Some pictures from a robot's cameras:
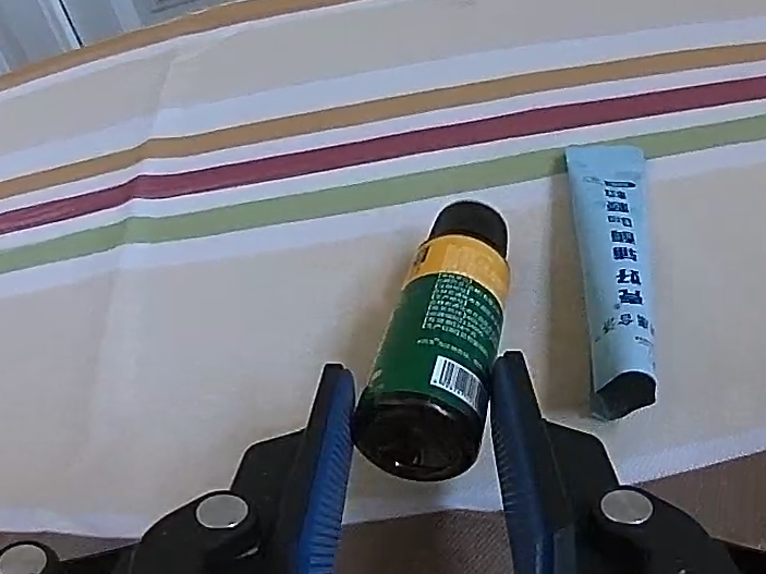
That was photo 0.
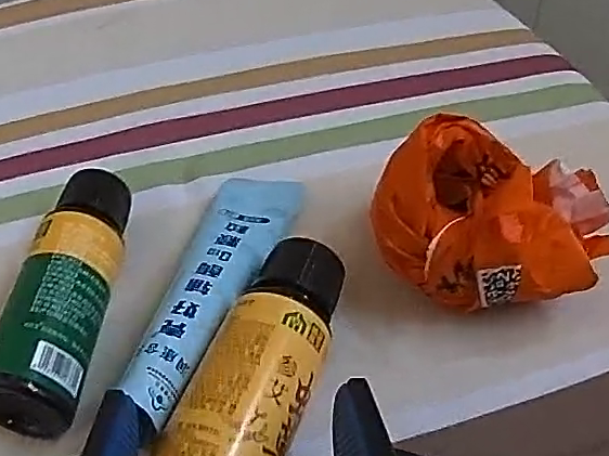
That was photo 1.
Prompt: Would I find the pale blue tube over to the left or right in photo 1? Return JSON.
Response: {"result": "left"}

